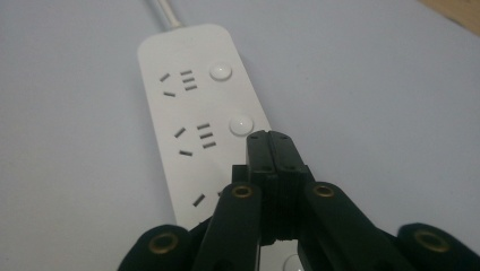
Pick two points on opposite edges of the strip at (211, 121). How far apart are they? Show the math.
Real size ≈ 6.6 cm
Edge pixels: (156, 135), (263, 109)
Size in the image = √((263 − 156)² + (135 − 109)²) = 110 px
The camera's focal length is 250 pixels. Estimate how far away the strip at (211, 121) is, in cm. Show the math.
Distance = focal length × real size ÷ size in the image = 250 × 6.6 ÷ 110 = 15.0 cm
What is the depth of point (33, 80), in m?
0.191
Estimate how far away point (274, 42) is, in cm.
21.8
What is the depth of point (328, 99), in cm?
19.6
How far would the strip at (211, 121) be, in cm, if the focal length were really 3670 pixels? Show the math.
Distance = focal length × real size ÷ size in the image = 3670 × 6.6 ÷ 110 = 220.2 cm
